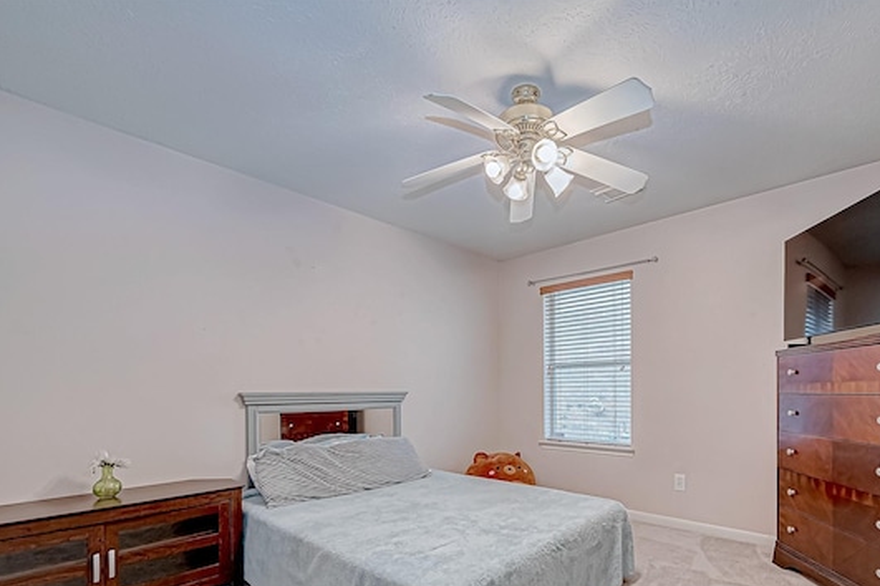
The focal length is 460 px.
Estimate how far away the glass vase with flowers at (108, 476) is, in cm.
221.5
